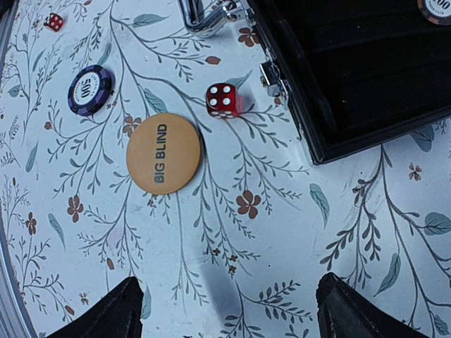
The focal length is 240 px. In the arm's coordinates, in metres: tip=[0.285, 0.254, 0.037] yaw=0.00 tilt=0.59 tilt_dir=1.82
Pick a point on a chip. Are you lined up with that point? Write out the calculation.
Chip: pixel (89, 91)
Where the gripper would land: (239, 269)
Error right in the picture ≈ -0.103 m
Error up in the picture ≈ 0.117 m
Picture right, in the arm's axes = (cos(yaw), sin(yaw)) = (cos(0.00), sin(0.00)) = (1.000, 0.000)
Picture up, in the arm's axes = (-sin(yaw), cos(yaw)) = (0.000, 1.000)
Move = error right × picture right + error up × picture up = -0.103 × (1.000, 0.000) + 0.117 × (0.000, 1.000) = (-0.103, 0.117) m
New position = tip + move = (0.285, 0.254) + (-0.103, 0.117) = (0.182, 0.371) m
Length of the move = √((-0.103)² + 0.117²) = 0.156 m
Lined up (within 0.02 m)? 0.156 ≥ 0.02, so no
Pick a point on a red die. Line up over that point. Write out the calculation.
Red die: pixel (221, 94)
Where the gripper would land: (239, 269)
Error right in the picture ≈ -0.004 m
Error up in the picture ≈ 0.093 m
Picture right, in the arm's axes = (cos(yaw), sin(yaw)) = (cos(0.00), sin(0.00)) = (1.000, 0.000)
Picture up, in the arm's axes = (-sin(yaw), cos(yaw)) = (0.000, 1.000)
Move = error right × picture right + error up × picture up = -0.004 × (1.000, 0.000) + 0.093 × (0.000, 1.000) = (-0.004, 0.093) m
New position = tip + move = (0.285, 0.254) + (-0.004, 0.093) = (0.281, 0.347) m
Length of the move = √((-0.004)² + 0.093²) = 0.093 m
Lined up to begin with (within 0.02 m)? 0.093 ≥ 0.02, so no
